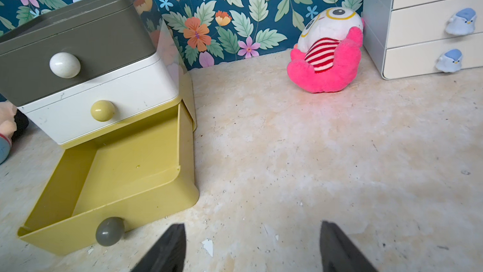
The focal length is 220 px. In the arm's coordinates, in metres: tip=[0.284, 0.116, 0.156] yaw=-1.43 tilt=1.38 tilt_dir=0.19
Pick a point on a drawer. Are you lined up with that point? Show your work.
Drawer: pixel (76, 55)
Going straight down, the gripper lands: below the picture
Gap right in the picture ~ -0.211 m
Gap up in the picture ~ 0.210 m
Picture right, in the arm's axes = (cos(yaw), sin(yaw)) = (cos(-1.43), sin(-1.43)) = (0.140, -0.990)
Picture up, in the arm's axes = (-sin(yaw), cos(yaw)) = (0.990, 0.140)
Move = gap right * picture right + gap up * picture up = -0.211 * (0.140, -0.990) + 0.210 * (0.990, 0.140) = (0.178, 0.238) m
New position = tip + move = (0.284, 0.116) + (0.178, 0.238) = (0.462, 0.354) m
Length of the move = sqrt(0.178**2 + 0.238**2) = 0.297 m
Lined up (within 0.02 m)? 0.297 >= 0.02, so no
